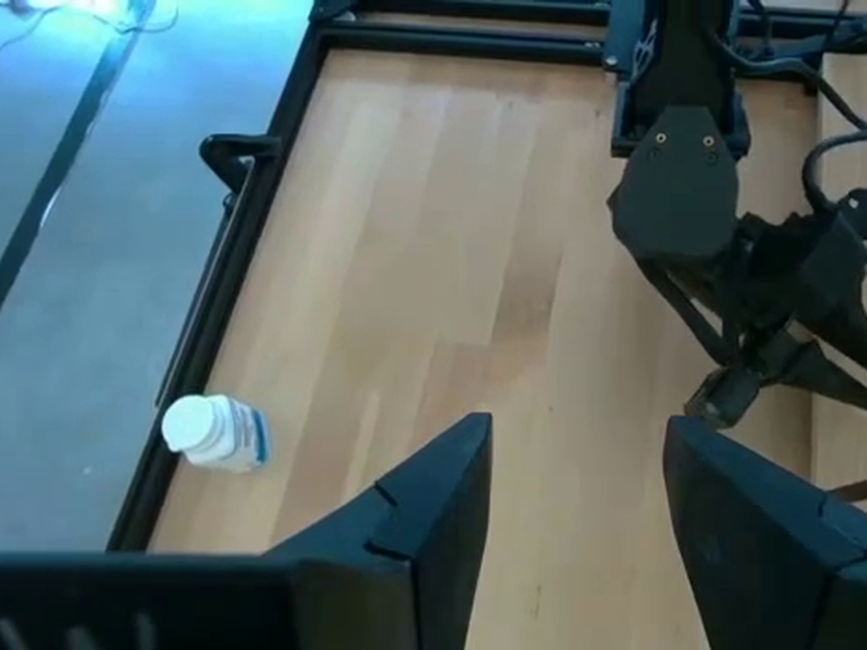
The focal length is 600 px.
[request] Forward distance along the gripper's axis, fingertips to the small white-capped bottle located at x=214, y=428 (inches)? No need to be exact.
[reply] around 11 inches
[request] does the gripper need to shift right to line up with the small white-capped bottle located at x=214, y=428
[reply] no
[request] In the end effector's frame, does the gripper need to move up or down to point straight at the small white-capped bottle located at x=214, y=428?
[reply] down
